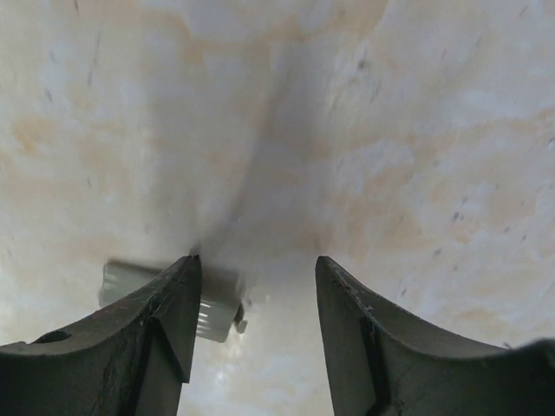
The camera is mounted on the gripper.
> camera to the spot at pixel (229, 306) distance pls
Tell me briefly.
It's about 0.161 meters away.
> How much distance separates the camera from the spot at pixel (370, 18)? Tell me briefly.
0.114 meters, roughly.
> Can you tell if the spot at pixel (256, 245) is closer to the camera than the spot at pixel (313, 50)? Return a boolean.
False
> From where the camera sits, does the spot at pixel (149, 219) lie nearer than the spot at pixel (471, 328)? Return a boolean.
True
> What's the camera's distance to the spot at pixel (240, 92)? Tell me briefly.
It's roughly 0.120 meters from the lens.
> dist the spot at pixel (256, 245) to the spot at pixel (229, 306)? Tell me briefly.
Somewhere around 0.032 meters.
